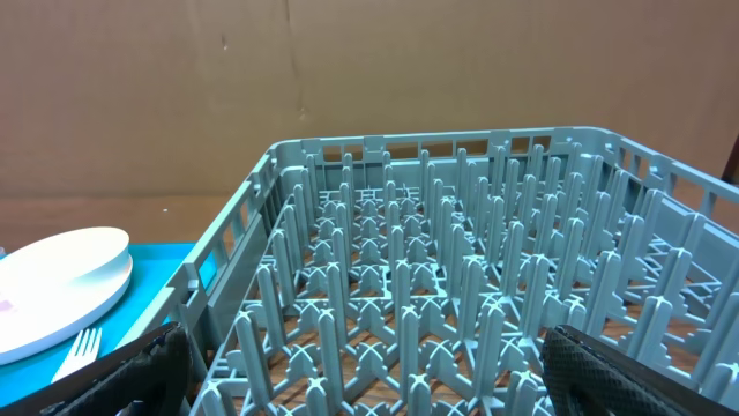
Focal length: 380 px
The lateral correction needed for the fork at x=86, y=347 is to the left.
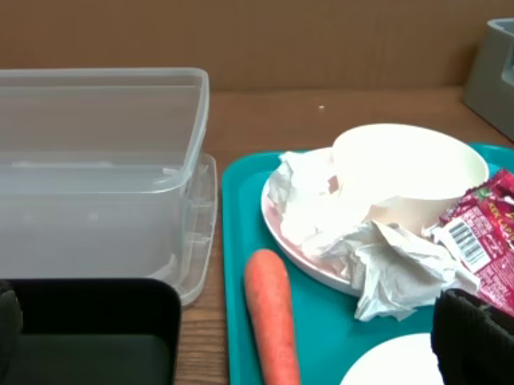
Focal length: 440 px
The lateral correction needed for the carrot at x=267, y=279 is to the right.
